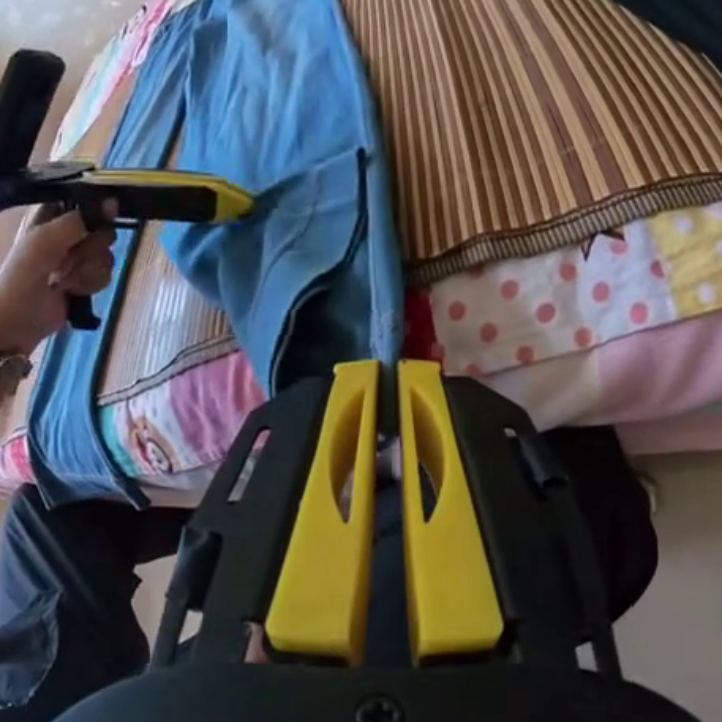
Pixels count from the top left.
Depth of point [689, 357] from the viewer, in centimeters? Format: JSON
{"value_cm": 16}
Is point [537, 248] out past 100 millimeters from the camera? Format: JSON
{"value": true}
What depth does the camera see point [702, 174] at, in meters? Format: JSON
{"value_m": 0.15}
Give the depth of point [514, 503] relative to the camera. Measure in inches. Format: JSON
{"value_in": 3}
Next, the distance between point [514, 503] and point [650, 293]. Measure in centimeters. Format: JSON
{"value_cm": 14}
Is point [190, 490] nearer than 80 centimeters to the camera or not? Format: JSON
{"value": true}
